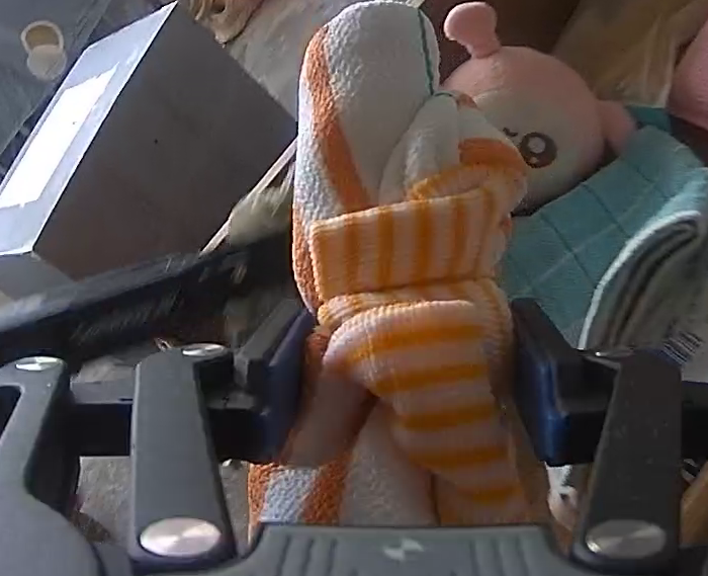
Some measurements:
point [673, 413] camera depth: 8 cm.
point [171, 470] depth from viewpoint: 8 cm.
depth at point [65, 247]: 135 cm.
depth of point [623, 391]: 9 cm.
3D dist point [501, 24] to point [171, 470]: 44 cm.
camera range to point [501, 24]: 46 cm.
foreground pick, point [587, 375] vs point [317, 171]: Point [587, 375].
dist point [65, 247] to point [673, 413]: 139 cm.
